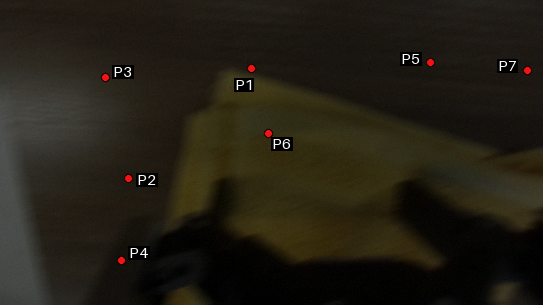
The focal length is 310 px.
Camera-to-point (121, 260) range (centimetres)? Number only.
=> 9
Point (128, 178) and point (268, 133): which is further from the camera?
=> point (128, 178)
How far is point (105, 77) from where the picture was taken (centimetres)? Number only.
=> 16
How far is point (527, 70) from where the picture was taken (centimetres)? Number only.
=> 14
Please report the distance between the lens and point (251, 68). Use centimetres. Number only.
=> 15
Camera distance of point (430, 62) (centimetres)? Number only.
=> 14
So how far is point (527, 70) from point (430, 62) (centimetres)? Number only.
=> 4
